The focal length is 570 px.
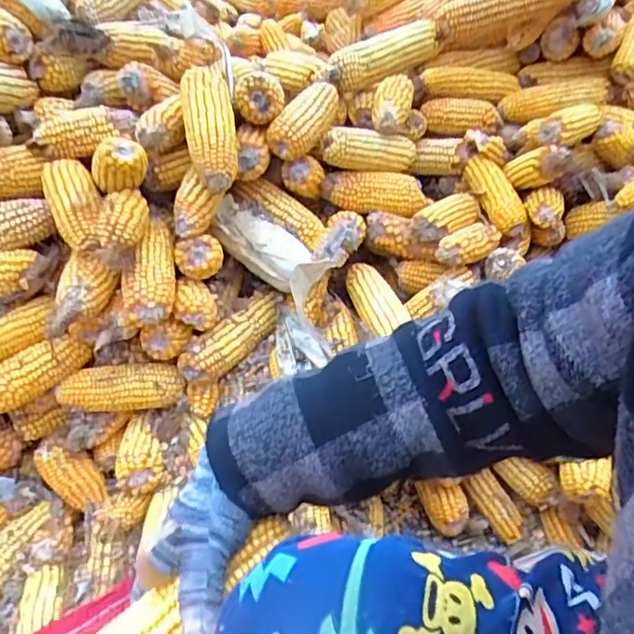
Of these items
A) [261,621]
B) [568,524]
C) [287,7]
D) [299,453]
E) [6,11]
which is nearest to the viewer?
[261,621]

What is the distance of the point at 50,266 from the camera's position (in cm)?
64.9

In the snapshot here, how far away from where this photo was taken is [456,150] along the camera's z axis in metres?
0.78

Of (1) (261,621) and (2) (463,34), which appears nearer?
(1) (261,621)

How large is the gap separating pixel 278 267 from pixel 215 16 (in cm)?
59.6

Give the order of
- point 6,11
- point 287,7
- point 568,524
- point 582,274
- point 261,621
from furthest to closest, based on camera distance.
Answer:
1. point 287,7
2. point 568,524
3. point 6,11
4. point 582,274
5. point 261,621

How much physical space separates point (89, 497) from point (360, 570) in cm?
52.3

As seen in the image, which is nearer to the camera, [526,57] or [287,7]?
[526,57]

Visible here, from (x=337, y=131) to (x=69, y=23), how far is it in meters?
0.33

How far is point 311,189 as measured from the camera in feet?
2.36

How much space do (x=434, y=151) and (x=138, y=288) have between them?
433 mm

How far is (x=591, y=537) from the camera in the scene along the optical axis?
0.72 m

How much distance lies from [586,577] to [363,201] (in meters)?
0.53

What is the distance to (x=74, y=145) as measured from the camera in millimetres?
635

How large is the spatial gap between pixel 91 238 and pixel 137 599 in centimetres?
37.6

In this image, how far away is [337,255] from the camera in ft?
2.31

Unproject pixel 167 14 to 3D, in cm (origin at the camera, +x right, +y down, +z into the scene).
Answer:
(-21.6, -43.6, 82.4)

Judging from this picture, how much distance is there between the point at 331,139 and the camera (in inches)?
27.80

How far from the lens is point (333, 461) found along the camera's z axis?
0.35 metres

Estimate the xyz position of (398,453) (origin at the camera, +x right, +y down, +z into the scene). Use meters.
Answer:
(0.050, 0.084, 0.354)

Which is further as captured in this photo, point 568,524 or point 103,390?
point 568,524

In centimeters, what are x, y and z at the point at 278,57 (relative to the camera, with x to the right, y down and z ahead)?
(-5.1, -34.5, 76.1)

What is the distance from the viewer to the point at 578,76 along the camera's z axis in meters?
0.78
